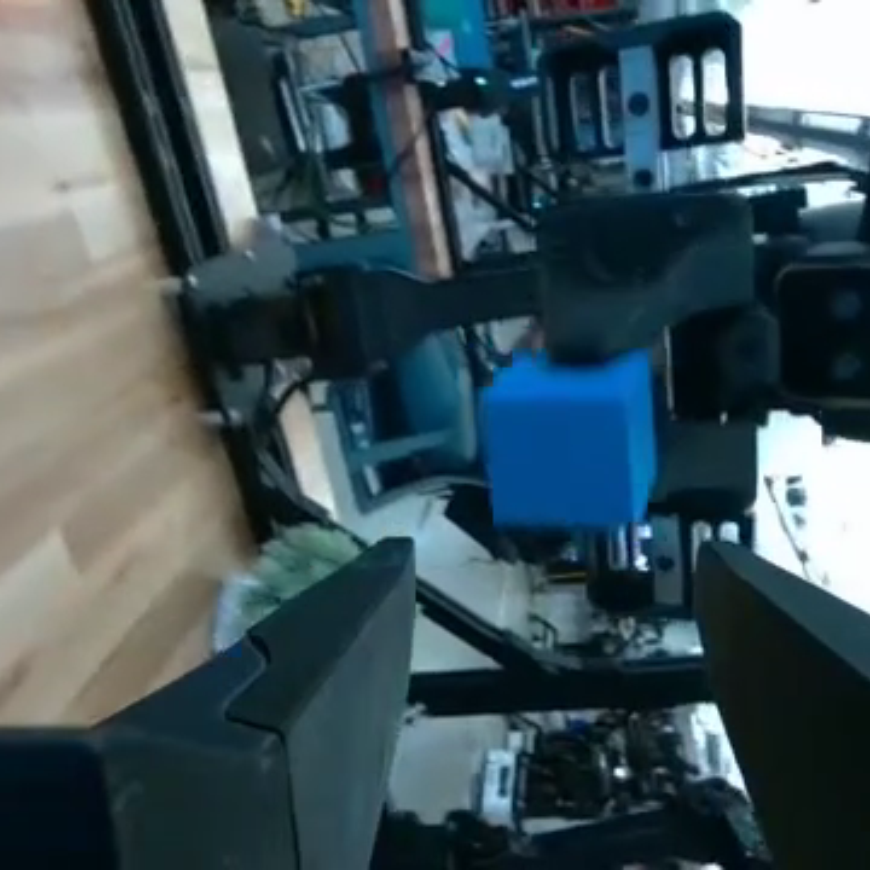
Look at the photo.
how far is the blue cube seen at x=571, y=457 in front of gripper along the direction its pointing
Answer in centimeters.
5.6

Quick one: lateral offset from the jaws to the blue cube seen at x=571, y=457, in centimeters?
0.5 right

